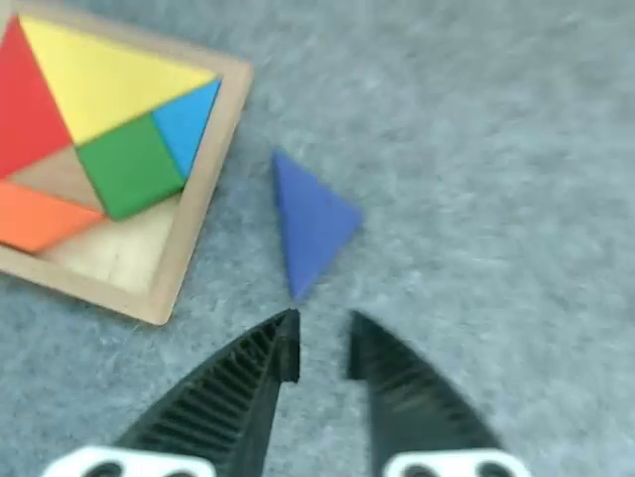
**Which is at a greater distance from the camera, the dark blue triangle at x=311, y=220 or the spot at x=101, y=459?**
The dark blue triangle at x=311, y=220.

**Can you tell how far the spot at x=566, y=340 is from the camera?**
About 19.1 centimeters.

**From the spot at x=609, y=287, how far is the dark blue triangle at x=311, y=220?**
About 13.1 centimeters.

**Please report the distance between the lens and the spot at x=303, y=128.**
About 20.3 centimeters.

